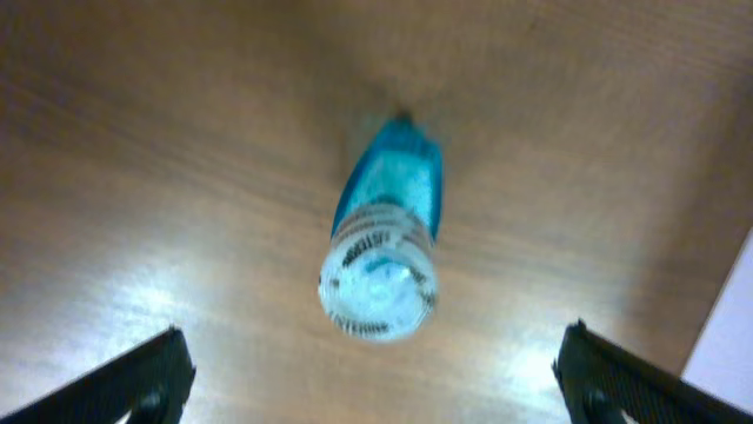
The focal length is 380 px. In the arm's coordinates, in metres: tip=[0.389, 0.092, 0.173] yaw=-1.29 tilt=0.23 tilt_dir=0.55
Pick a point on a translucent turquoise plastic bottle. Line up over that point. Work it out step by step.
Translucent turquoise plastic bottle: pixel (378, 278)
Going straight down, the gripper lands at: (376, 335)
Gap right in the image ≈ 0.001 m
Gap up in the image ≈ 0.016 m
Image right, in the arm's axes = (cos(yaw), sin(yaw)) = (cos(-1.29), sin(-1.29)) = (0.277, -0.961)
Image up, in the arm's axes = (-sin(yaw), cos(yaw)) = (0.961, 0.277)
Move = gap right × image right + gap up × image up = 0.001 × (0.277, -0.961) + 0.016 × (0.961, 0.277) = (0.016, 0.003) m
Goal = tip + move = (0.389, 0.092) + (0.016, 0.003) = (0.405, 0.095) m
Distance to move = √(0.016² + 0.003²) = 0.016 m
Lined up before the move (within 0.02 m)? 0.016 < 0.02, so yes
